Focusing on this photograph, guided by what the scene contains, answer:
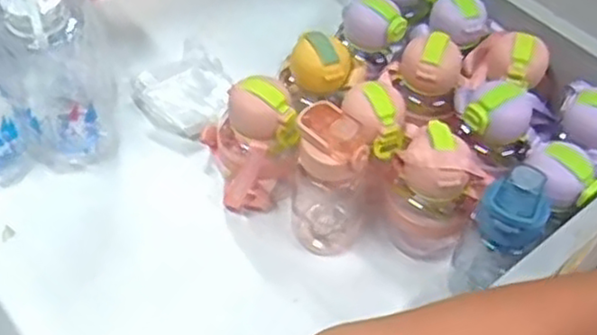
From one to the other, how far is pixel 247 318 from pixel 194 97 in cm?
32.6

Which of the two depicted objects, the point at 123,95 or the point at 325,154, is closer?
the point at 325,154

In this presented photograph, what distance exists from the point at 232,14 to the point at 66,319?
0.59 metres

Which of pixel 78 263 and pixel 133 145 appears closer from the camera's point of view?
pixel 78 263

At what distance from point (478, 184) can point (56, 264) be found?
0.51 metres

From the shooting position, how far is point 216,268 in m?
0.86

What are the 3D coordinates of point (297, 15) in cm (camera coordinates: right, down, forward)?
(-0.1, -25.5, 121.3)

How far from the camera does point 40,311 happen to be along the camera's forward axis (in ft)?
2.70

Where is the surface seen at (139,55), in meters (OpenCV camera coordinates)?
(-0.249, -0.176, 1.141)

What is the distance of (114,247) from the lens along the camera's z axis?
0.89 metres

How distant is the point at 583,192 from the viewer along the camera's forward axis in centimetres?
76.0

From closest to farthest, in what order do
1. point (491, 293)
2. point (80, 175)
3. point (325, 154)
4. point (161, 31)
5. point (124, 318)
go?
point (491, 293)
point (325, 154)
point (124, 318)
point (80, 175)
point (161, 31)

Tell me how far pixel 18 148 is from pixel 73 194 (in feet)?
0.30

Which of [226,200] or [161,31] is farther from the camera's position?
[161,31]

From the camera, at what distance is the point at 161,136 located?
0.98 meters

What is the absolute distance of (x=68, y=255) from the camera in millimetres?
876

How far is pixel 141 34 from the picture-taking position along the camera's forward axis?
1148 millimetres

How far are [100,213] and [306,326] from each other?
11.94 inches

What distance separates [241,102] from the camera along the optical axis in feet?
2.74

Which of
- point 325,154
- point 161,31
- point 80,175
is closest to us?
point 325,154

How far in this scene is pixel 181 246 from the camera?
2.894 ft

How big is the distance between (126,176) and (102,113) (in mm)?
111

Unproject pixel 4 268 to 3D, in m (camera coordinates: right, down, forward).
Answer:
(-0.342, 0.119, 0.851)
